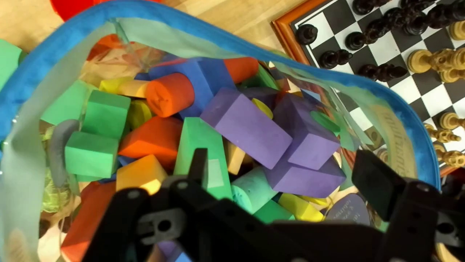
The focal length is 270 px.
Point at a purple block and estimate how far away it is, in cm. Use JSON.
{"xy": [248, 127], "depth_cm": 22.7}
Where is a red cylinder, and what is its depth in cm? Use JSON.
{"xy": [169, 94], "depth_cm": 24.0}
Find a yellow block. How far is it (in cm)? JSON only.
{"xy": [301, 207], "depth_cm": 28.4}
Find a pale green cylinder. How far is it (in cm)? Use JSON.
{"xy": [254, 189], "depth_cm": 26.1}
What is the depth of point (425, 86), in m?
0.425
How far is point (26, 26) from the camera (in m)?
0.402
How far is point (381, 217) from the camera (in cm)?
13.3
